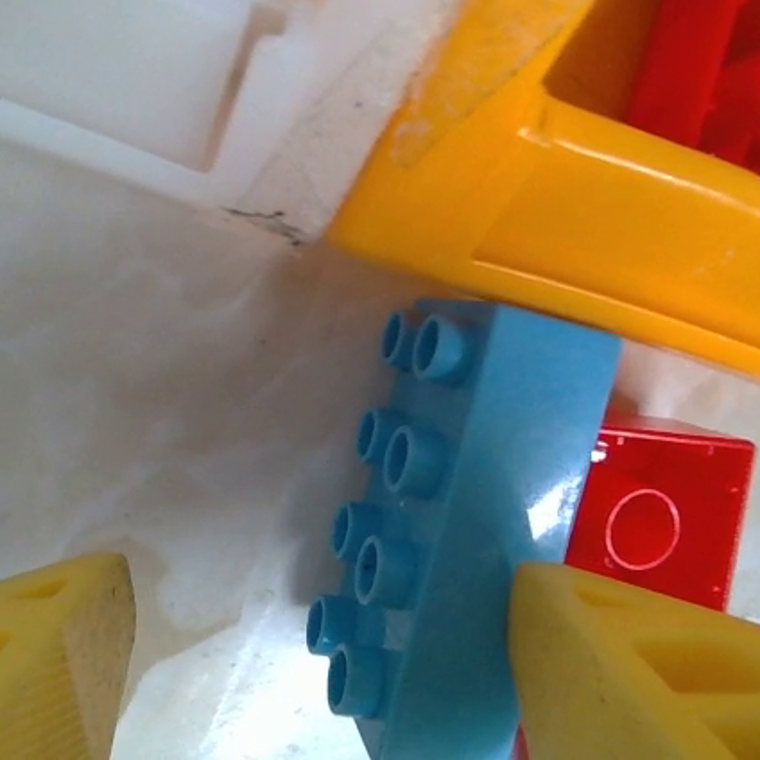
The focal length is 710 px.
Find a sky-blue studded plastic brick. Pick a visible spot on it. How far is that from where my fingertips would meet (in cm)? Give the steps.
Where the fingertips would meet: at (322, 593), depth ≈ 9.4 cm
Sky-blue studded plastic brick: at (481, 441), depth ≈ 9.0 cm
Forward = object depth − fingertip depth = 9.0 − 9.4 = -0.4 cm
Right of the fingertips ≈ 2.0 cm
Down from the fingertips ≈ -2.1 cm
Straight-line distance = √(forward² + right² + down²) = √((-0.4)² + 2.0² + (-2.1)²) = 2.9 cm
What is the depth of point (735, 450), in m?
0.109
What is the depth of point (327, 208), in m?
0.079
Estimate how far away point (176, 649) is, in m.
0.117
